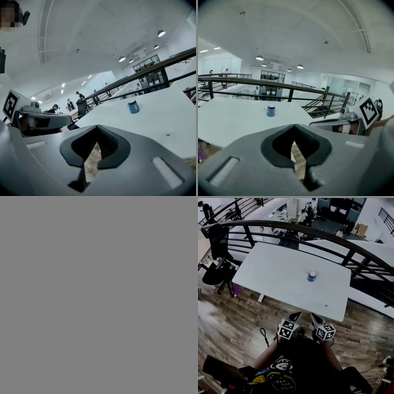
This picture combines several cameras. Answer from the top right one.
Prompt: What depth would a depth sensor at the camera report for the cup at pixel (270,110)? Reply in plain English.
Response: Depth: 17.9 in.

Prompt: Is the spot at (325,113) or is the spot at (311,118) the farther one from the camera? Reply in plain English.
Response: the spot at (325,113)

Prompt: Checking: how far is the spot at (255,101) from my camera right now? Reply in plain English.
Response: It's roughly 24.6 in from the lens.

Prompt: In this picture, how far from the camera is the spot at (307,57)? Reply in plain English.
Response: Roughly 157.8 in from the viewpoint.

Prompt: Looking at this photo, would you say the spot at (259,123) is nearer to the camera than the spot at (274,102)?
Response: yes

